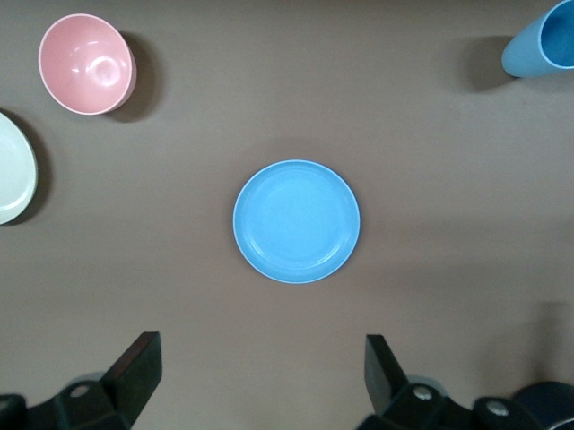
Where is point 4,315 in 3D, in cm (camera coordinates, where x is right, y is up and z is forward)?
(-52.1, -18.2, 62.8)

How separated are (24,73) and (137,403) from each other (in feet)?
2.068

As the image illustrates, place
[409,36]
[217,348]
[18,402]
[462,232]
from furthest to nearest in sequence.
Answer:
[217,348], [462,232], [409,36], [18,402]

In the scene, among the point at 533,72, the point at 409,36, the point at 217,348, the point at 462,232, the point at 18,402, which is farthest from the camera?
the point at 217,348

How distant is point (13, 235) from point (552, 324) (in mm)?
934

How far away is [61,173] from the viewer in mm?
573

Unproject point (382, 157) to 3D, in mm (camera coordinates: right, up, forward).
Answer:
(145, 92, 540)

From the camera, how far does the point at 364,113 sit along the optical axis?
529mm

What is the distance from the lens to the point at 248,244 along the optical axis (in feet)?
1.861

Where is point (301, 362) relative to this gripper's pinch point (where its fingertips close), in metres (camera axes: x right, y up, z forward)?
(0.033, -0.199, 0.449)

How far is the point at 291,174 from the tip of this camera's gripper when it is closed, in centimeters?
40.4

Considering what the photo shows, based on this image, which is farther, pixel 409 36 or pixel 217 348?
pixel 217 348

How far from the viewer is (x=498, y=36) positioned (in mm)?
500

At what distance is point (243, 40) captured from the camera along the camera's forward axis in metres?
0.520

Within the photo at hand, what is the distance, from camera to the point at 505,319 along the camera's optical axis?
0.577 meters

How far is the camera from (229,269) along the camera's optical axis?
588 mm

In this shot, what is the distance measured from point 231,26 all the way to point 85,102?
0.250 meters

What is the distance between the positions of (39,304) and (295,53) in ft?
2.038

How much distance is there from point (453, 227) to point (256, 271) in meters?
0.329

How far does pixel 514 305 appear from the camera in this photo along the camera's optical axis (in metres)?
0.572

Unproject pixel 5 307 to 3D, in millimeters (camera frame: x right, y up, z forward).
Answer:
(-515, -166, 625)

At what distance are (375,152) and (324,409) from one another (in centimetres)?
46.6

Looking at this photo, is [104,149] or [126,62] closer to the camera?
[126,62]

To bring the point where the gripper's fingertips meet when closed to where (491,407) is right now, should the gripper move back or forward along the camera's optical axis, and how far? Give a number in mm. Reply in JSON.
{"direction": "back", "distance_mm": 68}

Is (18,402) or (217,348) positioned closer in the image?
(18,402)

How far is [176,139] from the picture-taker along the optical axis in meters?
0.553

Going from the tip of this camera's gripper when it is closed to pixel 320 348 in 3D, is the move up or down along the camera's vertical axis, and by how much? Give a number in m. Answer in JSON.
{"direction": "down", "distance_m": 0.172}
